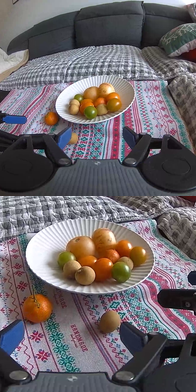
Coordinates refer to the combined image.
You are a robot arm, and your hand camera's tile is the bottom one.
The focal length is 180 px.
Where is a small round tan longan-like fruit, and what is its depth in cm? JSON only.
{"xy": [109, 321], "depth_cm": 21.3}
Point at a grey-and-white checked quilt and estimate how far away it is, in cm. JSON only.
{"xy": [5, 206], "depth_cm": 39.0}
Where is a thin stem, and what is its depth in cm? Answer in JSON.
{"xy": [34, 298], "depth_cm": 22.1}
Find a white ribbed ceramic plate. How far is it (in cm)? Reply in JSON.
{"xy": [43, 247], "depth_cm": 31.3}
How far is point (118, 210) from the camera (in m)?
0.418
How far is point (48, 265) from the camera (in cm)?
28.3
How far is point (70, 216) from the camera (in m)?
0.398
